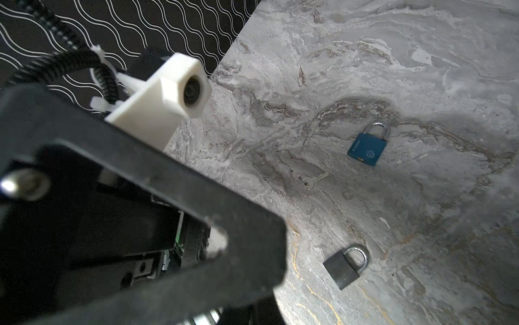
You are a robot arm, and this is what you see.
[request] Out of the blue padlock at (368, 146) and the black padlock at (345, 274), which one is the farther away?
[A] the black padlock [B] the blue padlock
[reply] B
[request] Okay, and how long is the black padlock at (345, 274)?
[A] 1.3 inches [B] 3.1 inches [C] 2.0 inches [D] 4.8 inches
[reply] C
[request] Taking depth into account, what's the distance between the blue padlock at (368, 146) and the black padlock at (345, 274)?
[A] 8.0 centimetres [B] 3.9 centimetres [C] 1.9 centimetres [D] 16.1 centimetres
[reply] D
